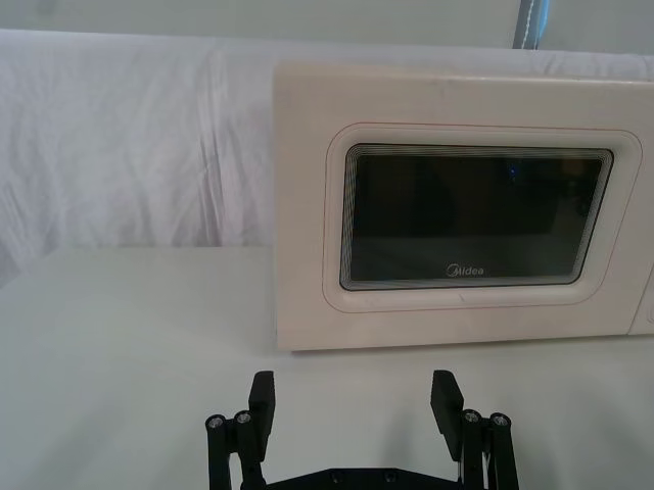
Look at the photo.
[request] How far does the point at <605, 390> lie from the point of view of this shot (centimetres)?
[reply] 35.3
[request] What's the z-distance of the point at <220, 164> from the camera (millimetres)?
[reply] 655
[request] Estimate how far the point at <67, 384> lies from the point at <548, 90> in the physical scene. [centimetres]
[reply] 46.4
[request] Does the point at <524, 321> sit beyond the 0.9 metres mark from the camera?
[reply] no
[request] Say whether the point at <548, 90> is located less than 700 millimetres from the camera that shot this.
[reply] yes
